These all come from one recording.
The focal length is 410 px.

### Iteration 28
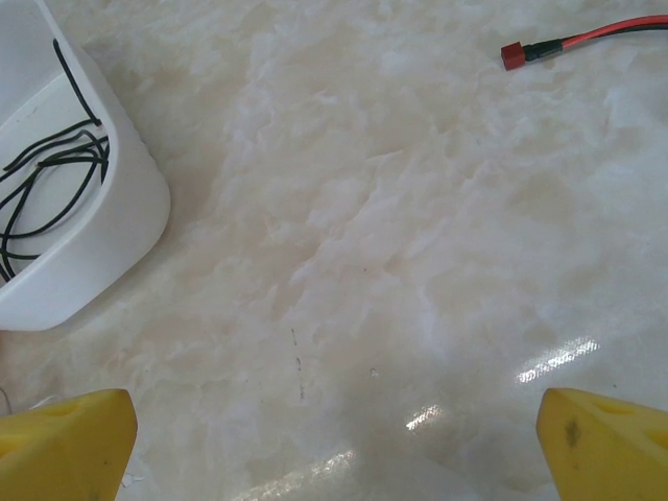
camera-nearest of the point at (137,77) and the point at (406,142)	The point at (406,142)

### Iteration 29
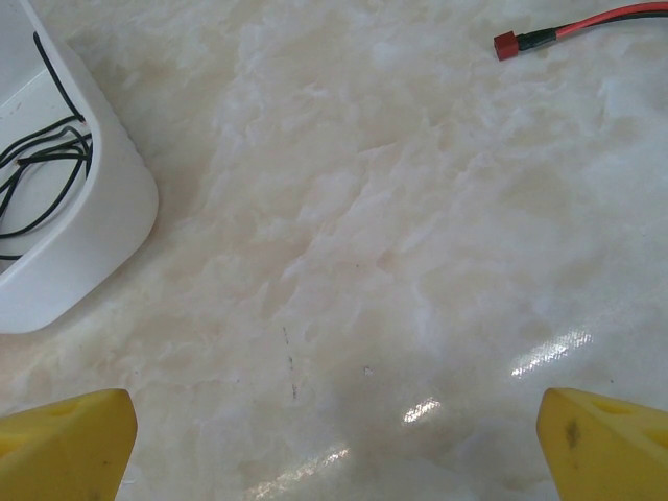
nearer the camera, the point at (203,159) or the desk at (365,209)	The desk at (365,209)
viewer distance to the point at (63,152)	0.31 m
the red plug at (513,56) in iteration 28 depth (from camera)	0.23 m
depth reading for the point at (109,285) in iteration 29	0.27 m
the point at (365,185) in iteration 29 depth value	0.23 m
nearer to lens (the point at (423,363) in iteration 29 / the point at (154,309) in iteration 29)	The point at (423,363) in iteration 29
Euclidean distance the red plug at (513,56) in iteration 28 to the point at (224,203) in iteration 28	0.19 m
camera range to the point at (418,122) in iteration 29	0.24 m
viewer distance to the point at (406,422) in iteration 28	0.20 m
